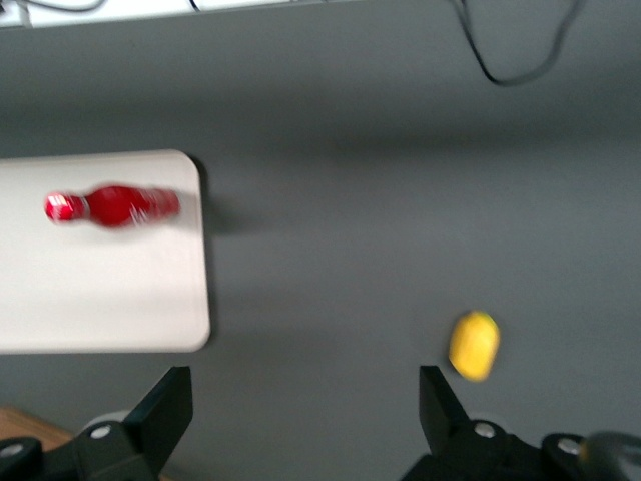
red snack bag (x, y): red snack bag not found
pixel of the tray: (101, 301)
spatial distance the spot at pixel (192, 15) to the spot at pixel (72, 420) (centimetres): 58.4
